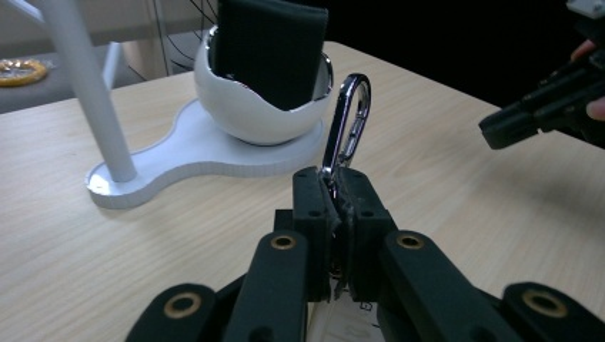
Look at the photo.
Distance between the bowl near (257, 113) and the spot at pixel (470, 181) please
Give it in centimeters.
22 cm.
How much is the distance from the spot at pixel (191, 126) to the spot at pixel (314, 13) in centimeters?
17 cm.
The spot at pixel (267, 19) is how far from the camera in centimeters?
27 cm.
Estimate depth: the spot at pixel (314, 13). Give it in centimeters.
27 cm.
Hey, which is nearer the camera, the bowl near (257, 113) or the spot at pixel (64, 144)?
The bowl near (257, 113).
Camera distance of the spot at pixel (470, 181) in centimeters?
31 cm.
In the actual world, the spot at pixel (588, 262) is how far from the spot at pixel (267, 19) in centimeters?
34 cm.
